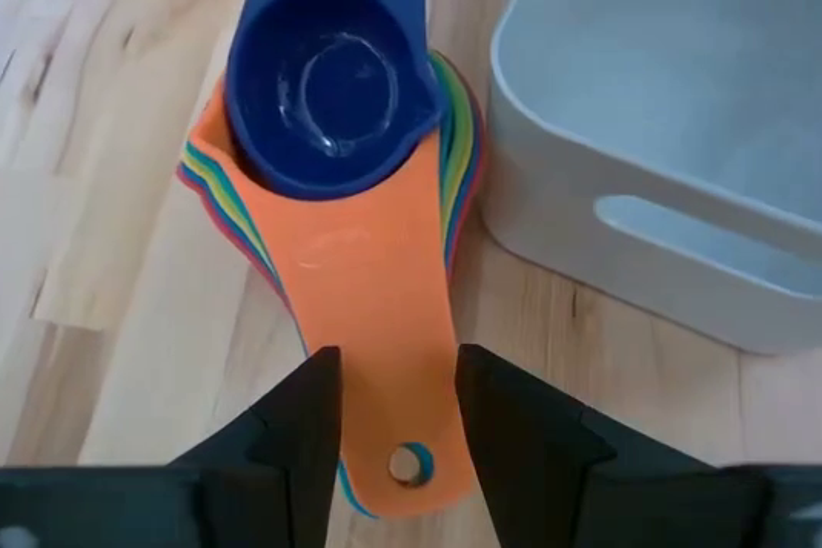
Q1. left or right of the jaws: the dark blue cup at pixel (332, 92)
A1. Left.

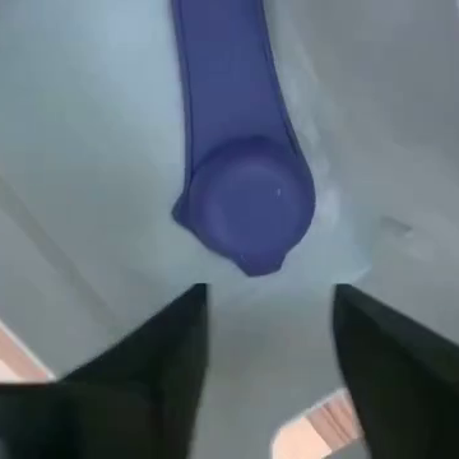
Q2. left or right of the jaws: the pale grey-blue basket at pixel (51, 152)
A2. Left.

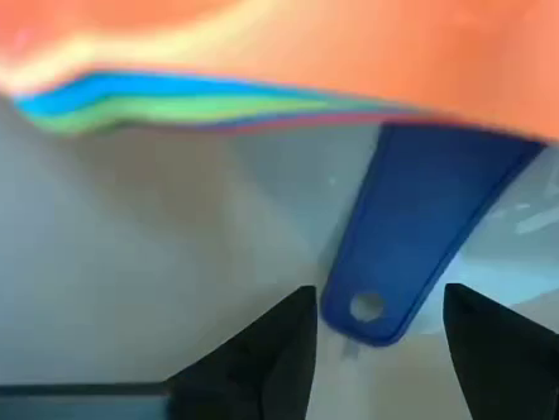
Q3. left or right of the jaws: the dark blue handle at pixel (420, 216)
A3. Right.

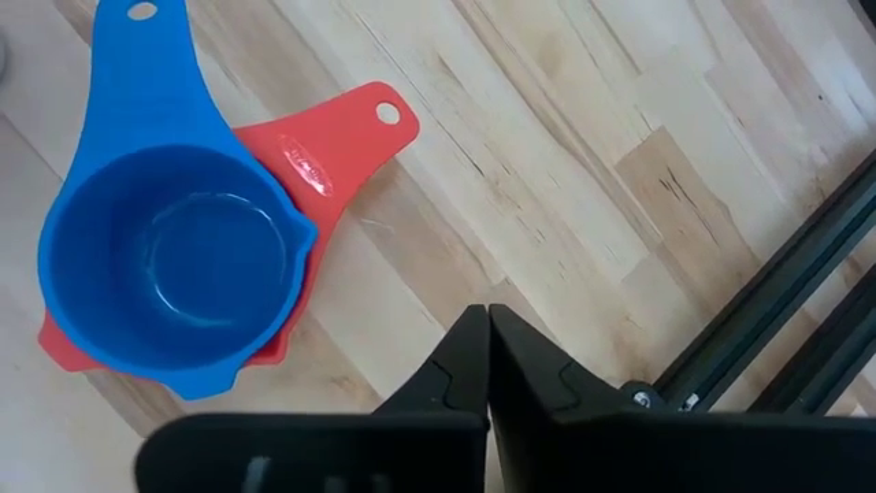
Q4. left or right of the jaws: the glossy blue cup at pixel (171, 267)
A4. Left.

